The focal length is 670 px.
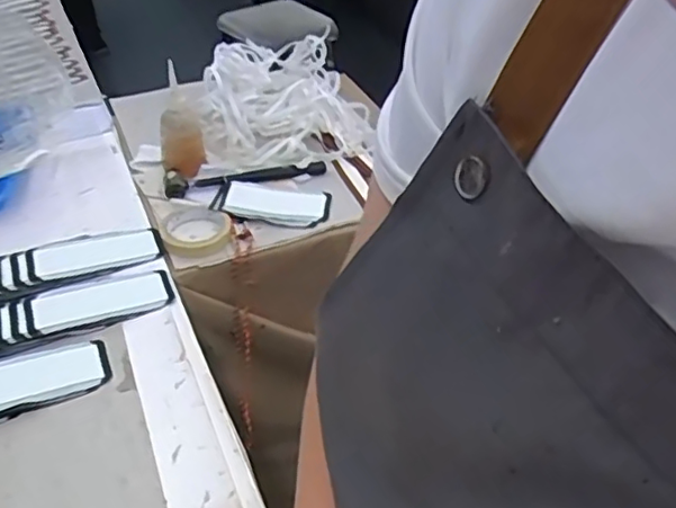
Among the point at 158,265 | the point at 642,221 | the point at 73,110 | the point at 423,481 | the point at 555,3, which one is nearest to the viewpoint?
the point at 642,221

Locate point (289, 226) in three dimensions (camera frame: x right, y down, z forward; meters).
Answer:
(-0.067, -0.037, 0.938)

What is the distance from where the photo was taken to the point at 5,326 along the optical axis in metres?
0.762

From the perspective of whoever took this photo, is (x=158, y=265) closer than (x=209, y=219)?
Yes

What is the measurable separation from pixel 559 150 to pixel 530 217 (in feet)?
0.083

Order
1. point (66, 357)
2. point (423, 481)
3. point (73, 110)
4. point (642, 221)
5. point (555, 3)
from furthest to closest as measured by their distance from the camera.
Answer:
point (73, 110)
point (66, 357)
point (423, 481)
point (555, 3)
point (642, 221)

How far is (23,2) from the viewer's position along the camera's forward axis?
63.74 inches

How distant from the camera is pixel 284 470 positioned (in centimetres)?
112.0

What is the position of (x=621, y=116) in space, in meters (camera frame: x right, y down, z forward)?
(0.082, -0.040, 0.195)

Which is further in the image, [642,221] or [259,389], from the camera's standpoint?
[259,389]

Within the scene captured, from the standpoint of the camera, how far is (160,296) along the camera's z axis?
809 mm

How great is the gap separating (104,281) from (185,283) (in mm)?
102

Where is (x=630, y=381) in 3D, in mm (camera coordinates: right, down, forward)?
(79, 34, 180)

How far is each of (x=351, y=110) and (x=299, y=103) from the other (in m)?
0.090

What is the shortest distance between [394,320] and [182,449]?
0.455 m

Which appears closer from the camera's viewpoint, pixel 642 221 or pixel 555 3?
pixel 642 221

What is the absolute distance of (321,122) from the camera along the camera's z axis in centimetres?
110.2

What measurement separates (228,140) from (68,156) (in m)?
0.248

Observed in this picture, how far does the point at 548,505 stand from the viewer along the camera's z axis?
209mm

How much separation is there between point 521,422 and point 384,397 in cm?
7.2

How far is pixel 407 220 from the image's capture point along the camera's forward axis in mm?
264

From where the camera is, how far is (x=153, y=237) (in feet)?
2.989

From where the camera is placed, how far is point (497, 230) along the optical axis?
22.4cm
